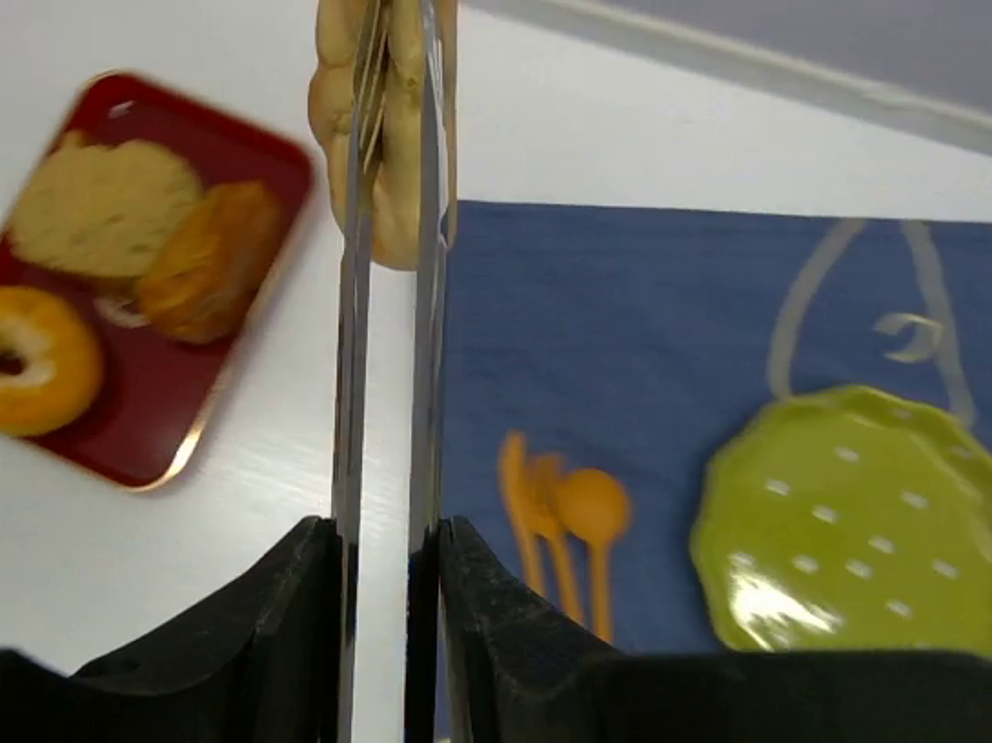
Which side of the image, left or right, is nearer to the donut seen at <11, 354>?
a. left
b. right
a
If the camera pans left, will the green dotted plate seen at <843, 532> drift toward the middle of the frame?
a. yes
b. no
b
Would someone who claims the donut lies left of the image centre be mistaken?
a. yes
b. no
b
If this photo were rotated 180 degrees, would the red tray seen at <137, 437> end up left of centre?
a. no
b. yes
a
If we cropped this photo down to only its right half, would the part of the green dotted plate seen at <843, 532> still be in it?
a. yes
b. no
a
